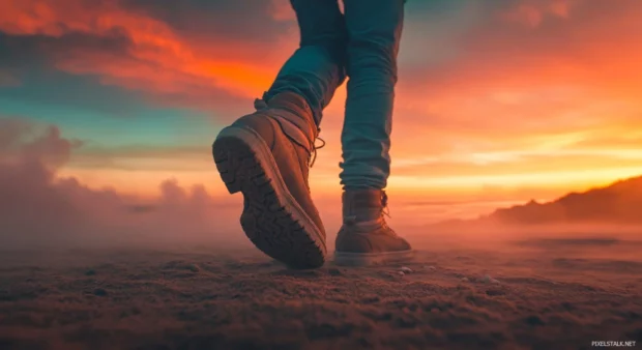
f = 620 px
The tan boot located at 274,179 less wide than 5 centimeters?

No.

